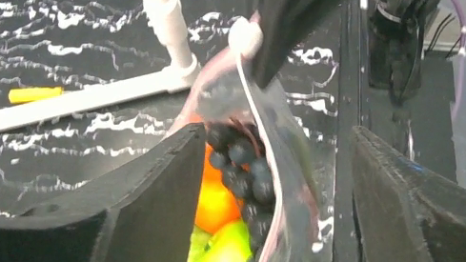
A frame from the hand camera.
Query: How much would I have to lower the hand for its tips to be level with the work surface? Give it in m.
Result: Approximately 0.367 m
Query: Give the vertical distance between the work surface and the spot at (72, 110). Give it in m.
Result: Approximately 0.018 m
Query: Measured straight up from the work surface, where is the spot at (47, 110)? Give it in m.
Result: Approximately 0.022 m
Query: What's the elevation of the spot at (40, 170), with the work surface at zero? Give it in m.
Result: Approximately 0.000 m
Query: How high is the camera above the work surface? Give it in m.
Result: Approximately 0.509 m
